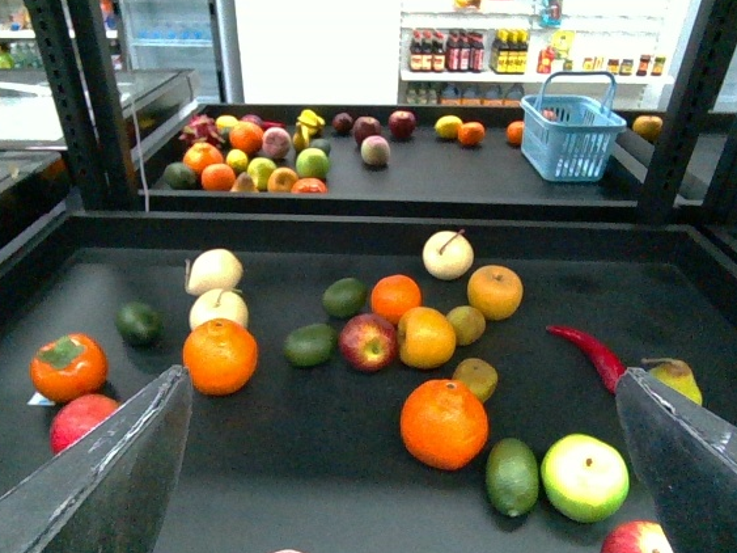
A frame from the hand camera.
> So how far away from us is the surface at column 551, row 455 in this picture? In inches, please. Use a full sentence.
The distance from the camera to the surface at column 551, row 455 is 22 inches.
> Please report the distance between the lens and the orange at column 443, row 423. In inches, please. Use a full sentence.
By my estimate, the orange at column 443, row 423 is 22 inches from the camera.
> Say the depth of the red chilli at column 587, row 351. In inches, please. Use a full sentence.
The estimated depth of the red chilli at column 587, row 351 from the camera is 30 inches.
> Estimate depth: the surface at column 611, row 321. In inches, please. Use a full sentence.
From the lens, the surface at column 611, row 321 is about 33 inches away.
